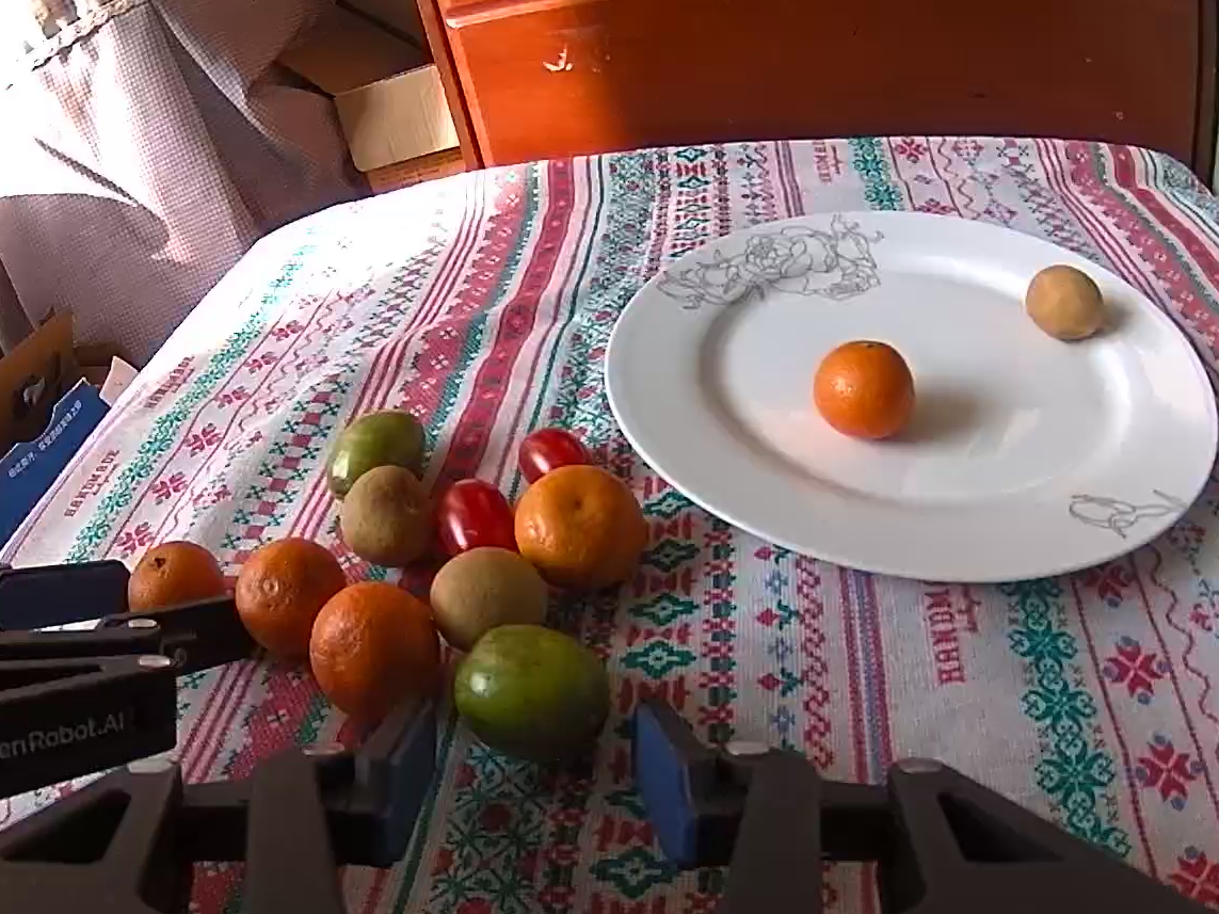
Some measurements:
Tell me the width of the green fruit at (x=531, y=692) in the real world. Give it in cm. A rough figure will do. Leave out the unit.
3

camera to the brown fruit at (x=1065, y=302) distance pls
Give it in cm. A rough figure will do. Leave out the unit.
21

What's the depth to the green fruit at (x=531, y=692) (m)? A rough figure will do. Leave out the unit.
0.16

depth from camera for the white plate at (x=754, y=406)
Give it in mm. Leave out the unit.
233

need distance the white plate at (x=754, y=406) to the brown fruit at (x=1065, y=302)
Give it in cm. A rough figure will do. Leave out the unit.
12

